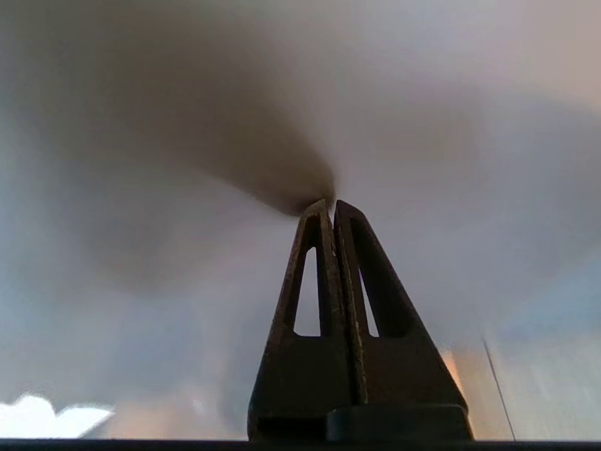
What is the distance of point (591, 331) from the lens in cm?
94.0

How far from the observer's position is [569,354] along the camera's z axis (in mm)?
947

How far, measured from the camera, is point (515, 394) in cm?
96.0

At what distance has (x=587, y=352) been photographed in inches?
36.60
